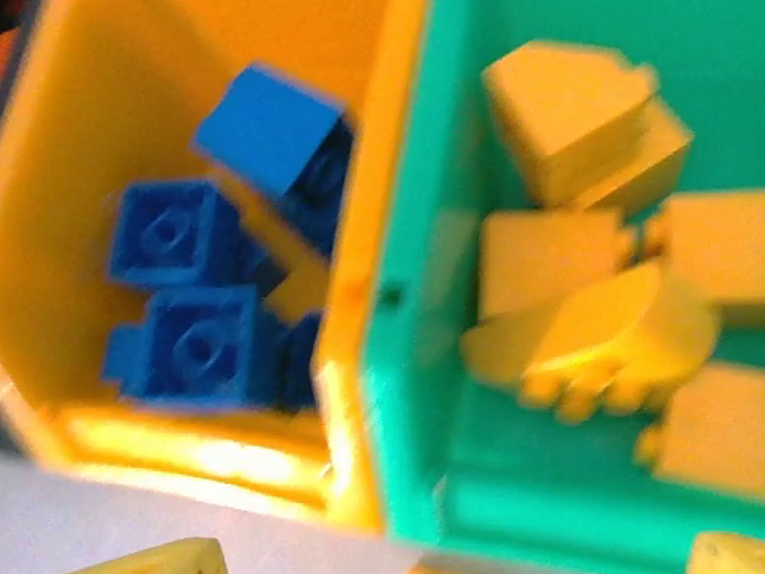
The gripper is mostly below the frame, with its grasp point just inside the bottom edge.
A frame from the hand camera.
Guess how far the green bin at <500, 514> is from the lens. Report lengths in centimetres. Roughly is fine. Leave out the unit.
16
Is the green bin at <500, 514> to the gripper's left or to its right?
right
